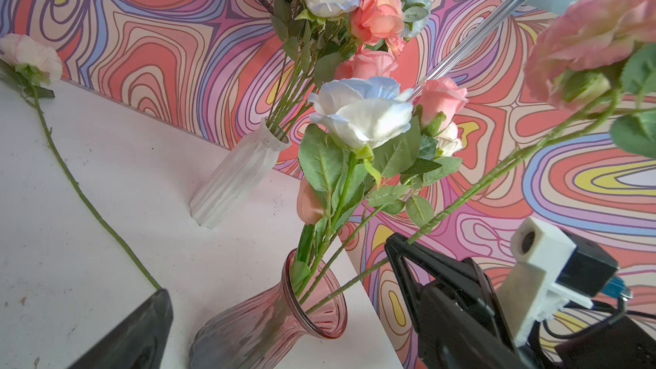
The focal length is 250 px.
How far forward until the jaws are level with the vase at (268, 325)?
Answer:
Still 12.5 centimetres.
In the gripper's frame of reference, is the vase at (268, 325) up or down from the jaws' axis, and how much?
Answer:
You'd move 21.0 centimetres down.
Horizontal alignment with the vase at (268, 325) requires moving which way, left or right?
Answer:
Pretty sure it's left.
